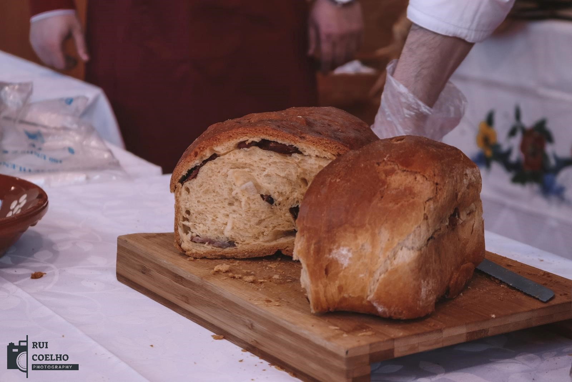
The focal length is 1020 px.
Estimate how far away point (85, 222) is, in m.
1.392
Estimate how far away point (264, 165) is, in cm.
113.9
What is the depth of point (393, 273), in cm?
97.9
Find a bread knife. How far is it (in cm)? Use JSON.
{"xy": [516, 280], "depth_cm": 108.8}
